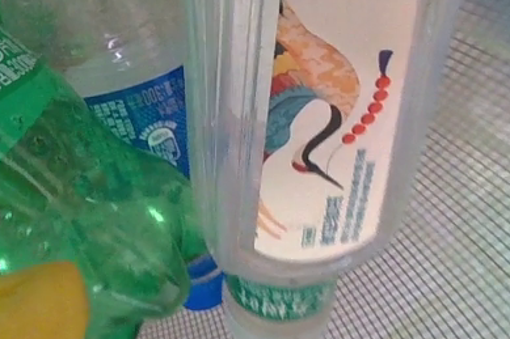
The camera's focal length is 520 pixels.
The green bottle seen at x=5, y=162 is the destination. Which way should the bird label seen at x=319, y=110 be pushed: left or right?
left
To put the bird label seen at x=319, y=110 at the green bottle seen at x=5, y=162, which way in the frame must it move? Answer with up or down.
down
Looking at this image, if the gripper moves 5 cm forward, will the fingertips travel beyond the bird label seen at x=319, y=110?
yes
